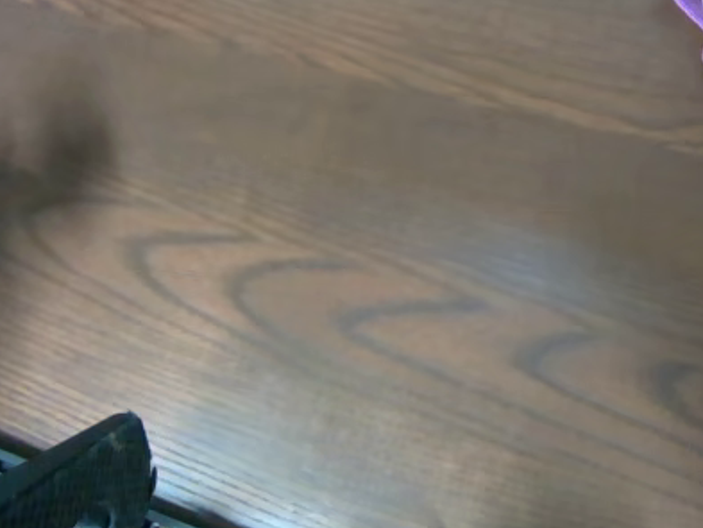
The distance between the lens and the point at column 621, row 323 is 413mm.
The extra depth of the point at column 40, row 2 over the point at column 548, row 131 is 155mm.
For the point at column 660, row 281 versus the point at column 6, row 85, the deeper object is the point at column 6, row 85.
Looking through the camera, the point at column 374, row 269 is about 464mm away.
